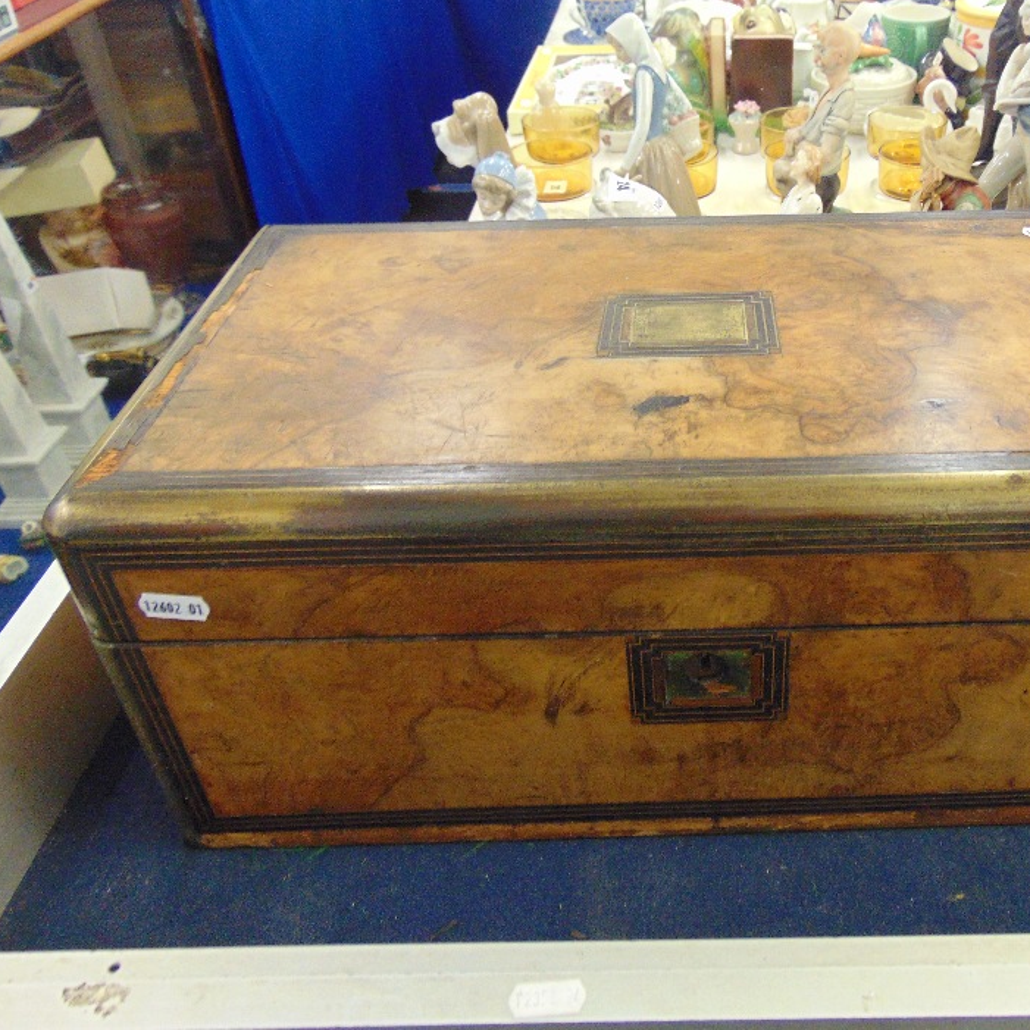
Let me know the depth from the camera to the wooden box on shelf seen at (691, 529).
507mm
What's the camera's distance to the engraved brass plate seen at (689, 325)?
599mm
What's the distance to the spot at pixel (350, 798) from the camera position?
575mm
